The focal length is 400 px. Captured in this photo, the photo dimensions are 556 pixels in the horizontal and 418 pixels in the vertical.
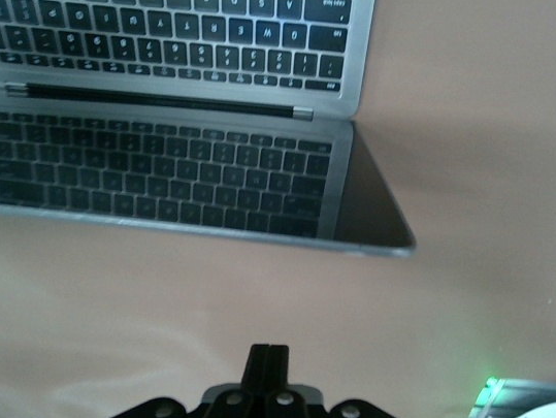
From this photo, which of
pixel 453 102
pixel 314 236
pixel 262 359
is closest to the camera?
pixel 262 359

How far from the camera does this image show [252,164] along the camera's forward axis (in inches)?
9.19

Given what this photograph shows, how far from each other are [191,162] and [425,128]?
19.3cm

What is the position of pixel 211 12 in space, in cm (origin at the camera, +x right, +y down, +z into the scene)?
(-4.5, -13.6, 28.3)

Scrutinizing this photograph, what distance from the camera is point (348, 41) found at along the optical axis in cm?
28.5

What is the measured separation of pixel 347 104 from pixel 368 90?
2.1 cm

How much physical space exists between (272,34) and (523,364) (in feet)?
1.44

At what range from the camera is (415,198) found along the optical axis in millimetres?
346

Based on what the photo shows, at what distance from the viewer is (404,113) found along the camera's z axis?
0.31m

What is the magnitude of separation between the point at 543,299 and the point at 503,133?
19.2cm

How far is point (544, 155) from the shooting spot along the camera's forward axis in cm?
32.0

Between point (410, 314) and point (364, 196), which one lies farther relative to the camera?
point (410, 314)

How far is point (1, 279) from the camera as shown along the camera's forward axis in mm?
421

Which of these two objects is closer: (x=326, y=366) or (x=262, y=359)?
(x=262, y=359)

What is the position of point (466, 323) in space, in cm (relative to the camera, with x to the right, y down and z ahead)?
(20.1, 12.2, 40.9)

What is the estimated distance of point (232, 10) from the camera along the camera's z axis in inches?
11.04

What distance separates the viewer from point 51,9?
0.29m

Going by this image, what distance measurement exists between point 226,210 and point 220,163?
0.05 m

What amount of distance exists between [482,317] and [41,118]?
1.416 feet

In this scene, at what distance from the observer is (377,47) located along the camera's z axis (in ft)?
0.96

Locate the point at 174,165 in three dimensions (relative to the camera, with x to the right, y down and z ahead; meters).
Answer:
(-0.057, -0.024, 0.226)

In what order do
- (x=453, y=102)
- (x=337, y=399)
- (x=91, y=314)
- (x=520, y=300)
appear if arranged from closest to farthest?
(x=453, y=102) → (x=520, y=300) → (x=91, y=314) → (x=337, y=399)

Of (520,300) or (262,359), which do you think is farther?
(520,300)
